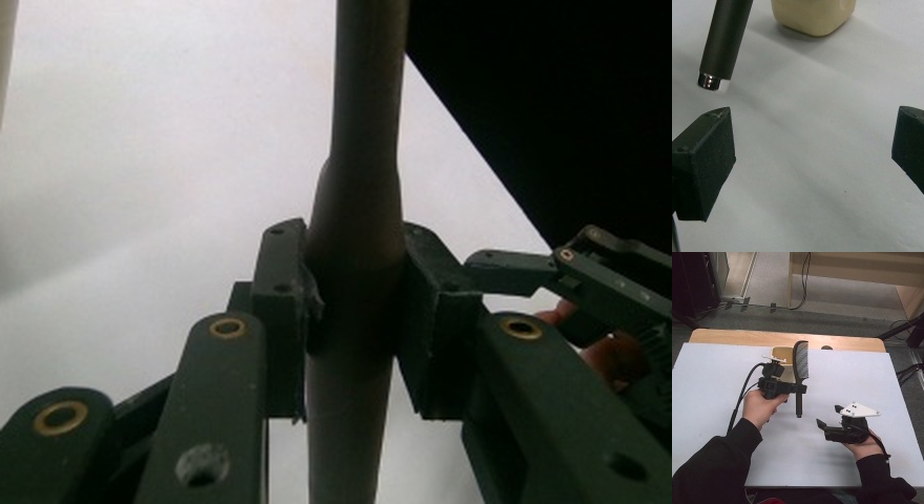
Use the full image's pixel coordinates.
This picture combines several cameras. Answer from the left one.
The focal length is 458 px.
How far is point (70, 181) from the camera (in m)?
0.19
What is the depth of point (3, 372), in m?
0.15
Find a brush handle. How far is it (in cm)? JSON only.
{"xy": [358, 211], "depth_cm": 8.3}
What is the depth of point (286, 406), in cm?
8.2
